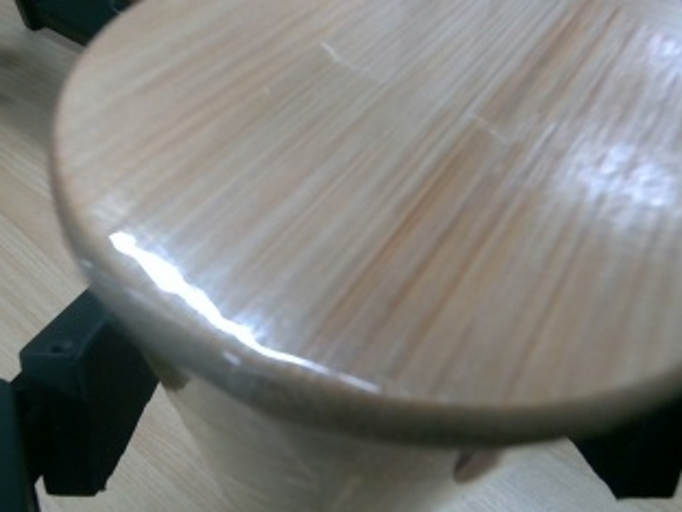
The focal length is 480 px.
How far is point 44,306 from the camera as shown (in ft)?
0.624

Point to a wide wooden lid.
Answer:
[404,201]

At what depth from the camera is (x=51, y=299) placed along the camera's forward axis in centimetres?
19.2

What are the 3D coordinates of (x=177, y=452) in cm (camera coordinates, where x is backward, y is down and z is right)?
(-16.4, 7.0, -5.8)

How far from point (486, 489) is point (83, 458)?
5.67 inches

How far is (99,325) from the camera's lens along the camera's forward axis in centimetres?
7.0

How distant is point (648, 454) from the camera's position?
0.071 metres

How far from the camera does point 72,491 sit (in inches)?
2.63

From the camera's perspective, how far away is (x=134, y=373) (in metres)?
0.079

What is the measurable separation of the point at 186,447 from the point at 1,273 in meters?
0.118

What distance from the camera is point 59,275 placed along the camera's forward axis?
0.200m

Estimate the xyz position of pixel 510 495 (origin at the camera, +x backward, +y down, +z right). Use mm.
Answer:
(-169, 83, 58)

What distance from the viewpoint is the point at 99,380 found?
67mm

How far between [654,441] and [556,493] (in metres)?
0.119
